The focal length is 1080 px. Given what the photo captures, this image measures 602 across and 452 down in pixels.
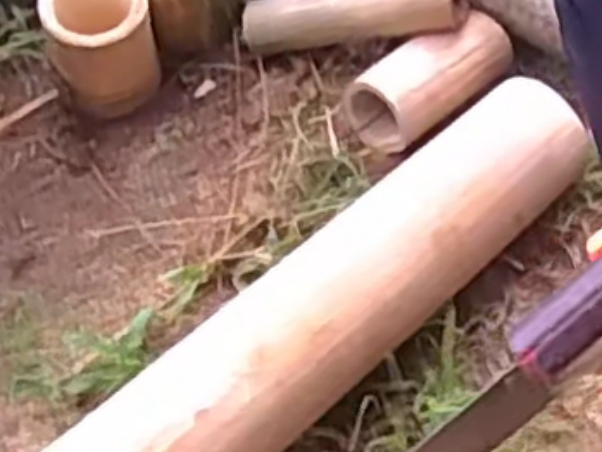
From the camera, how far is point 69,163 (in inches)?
33.06

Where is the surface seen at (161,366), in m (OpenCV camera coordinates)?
(-0.082, 0.082, 0.649)

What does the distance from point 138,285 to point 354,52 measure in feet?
0.842

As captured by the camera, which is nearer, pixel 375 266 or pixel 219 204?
pixel 375 266

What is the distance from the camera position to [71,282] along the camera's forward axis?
79.0 cm

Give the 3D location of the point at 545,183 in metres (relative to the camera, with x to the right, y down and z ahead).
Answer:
(0.168, -0.029, 0.738)

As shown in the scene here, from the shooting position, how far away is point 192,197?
0.817 metres

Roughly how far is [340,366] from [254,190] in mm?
188

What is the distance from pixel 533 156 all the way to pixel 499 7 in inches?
5.59

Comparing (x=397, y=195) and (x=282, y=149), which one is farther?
(x=282, y=149)

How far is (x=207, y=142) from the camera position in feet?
2.759

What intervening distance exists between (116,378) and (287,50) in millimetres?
301

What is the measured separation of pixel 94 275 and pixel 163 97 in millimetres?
157

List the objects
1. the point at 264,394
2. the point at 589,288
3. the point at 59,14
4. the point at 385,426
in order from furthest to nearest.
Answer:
the point at 59,14
the point at 385,426
the point at 264,394
the point at 589,288

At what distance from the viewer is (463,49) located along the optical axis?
795 millimetres

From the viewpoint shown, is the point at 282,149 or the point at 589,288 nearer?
the point at 589,288

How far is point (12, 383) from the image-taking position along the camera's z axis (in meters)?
0.745

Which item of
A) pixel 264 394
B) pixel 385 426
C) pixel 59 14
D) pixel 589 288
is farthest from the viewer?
pixel 59 14

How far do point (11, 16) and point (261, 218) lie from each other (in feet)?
0.970

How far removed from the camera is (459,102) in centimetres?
79.9

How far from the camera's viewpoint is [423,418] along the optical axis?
70.2 cm

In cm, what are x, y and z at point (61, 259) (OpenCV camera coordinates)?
(-17.4, 2.4, 80.0)

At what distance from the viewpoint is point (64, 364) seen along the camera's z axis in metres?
0.747
